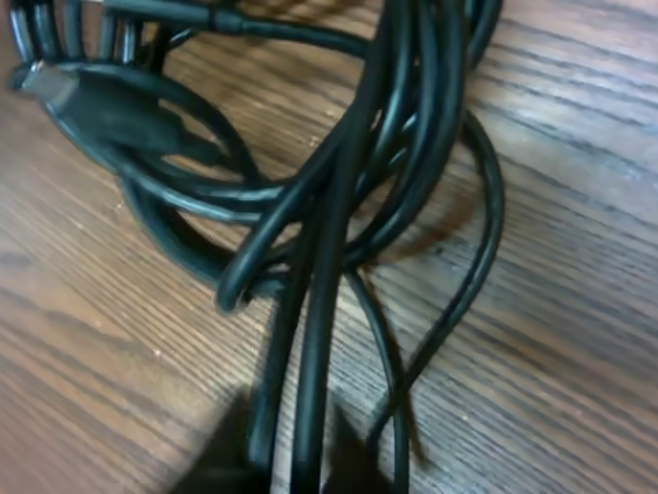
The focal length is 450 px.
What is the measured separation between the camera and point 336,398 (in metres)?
0.140

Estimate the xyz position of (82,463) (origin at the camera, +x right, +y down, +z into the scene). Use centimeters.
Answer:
(-10.9, 9.6, 18.8)

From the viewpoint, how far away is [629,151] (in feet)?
0.356

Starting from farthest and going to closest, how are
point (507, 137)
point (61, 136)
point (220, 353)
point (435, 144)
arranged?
point (61, 136), point (220, 353), point (507, 137), point (435, 144)

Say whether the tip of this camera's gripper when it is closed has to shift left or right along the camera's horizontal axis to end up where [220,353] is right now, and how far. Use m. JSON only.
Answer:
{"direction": "left", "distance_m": 0.031}

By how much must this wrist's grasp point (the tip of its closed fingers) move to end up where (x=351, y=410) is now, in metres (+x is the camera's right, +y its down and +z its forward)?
(0.014, 0.016, 0.044)

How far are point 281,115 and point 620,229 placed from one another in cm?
9.7

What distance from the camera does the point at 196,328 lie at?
0.159m

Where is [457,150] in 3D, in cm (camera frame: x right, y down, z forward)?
(3.4, -2.6, 12.3)

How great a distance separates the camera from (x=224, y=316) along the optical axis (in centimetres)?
15.4

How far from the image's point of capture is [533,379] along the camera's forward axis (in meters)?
0.119

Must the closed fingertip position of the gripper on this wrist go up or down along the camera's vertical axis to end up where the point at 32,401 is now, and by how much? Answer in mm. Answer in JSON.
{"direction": "down", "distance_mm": 39}

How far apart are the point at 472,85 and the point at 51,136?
171 mm

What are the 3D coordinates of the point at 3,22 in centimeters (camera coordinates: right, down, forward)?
(-15.0, -10.4, 19.2)

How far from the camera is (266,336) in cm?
14.8

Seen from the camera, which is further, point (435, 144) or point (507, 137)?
point (507, 137)

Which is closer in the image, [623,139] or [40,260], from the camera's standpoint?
[623,139]

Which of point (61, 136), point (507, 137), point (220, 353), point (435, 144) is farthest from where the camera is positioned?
point (61, 136)

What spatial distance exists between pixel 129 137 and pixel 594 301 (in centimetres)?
11.6

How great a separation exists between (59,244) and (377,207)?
0.142 m

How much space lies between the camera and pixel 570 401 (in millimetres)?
116

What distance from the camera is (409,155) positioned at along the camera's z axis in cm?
9.5

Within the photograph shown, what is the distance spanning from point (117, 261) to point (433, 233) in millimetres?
123

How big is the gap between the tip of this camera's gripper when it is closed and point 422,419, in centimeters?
5.2

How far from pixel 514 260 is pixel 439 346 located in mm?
31

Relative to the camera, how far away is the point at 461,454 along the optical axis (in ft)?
0.417

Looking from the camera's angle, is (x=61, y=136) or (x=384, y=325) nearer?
(x=384, y=325)
